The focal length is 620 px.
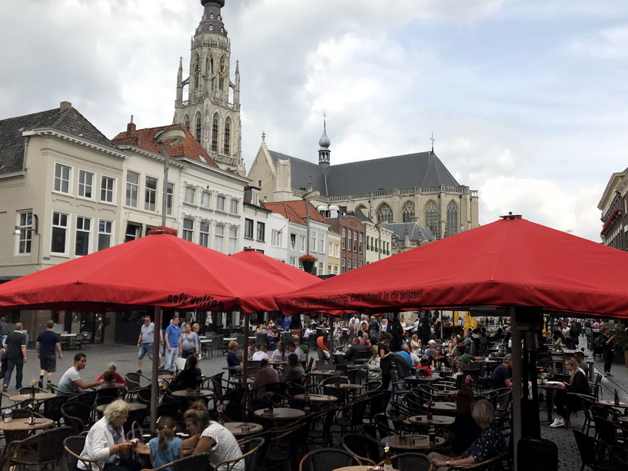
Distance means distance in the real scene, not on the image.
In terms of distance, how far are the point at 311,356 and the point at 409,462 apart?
2156cm

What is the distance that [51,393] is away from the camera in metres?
10.5

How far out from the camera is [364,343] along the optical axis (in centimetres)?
2022

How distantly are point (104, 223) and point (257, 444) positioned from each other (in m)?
27.2

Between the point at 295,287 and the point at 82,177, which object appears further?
the point at 82,177

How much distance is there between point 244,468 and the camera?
626cm

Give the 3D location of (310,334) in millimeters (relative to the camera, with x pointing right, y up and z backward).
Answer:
(-159, -4995, -31241)

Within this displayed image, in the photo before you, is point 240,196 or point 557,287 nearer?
point 557,287

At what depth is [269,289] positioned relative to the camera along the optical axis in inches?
320

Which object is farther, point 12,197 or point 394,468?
point 12,197

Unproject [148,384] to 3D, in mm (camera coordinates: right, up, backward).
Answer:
(-3165, -2854, -11868)

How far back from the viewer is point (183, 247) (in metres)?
7.95

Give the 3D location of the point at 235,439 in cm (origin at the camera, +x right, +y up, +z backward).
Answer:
(-87, -226, -689)

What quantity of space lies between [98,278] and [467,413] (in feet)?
14.5

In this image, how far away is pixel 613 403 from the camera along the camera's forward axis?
10.2 meters

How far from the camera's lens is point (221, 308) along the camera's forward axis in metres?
7.49

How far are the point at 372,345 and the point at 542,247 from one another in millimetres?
17000

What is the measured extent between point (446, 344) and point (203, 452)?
21.7 meters

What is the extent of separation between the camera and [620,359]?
26.4 meters

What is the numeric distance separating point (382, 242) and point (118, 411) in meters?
71.5

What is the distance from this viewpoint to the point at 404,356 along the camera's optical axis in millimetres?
14178

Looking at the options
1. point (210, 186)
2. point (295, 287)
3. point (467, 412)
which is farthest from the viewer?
point (210, 186)

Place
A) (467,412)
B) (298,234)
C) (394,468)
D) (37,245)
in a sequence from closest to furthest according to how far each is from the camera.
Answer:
(394,468)
(467,412)
(37,245)
(298,234)
